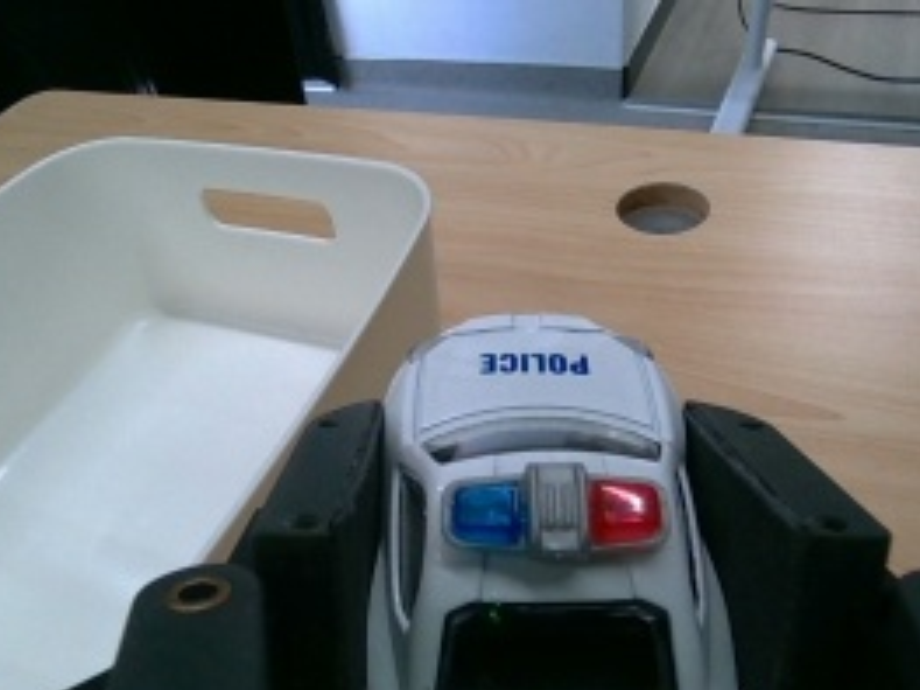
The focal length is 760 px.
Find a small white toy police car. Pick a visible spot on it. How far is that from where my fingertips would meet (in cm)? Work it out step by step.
Where the fingertips would meet: at (527, 463), depth ≈ 11.2 cm
Small white toy police car: at (554, 670), depth ≈ 7.8 cm
Ahead = object depth − fingertip depth = 7.8 − 11.2 = -3.4 cm
Right of the fingertips ≈ 0.0 cm
Down from the fingertips ≈ 1.9 cm
Straight-line distance = √(ahead² + right² + down²) = √((-3.4)² + 0.0² + 1.9²) = 3.9 cm
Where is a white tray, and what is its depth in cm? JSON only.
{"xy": [12, 432], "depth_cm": 34.5}
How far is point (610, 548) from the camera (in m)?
0.080
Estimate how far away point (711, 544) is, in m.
0.089
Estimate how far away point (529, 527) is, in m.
0.078
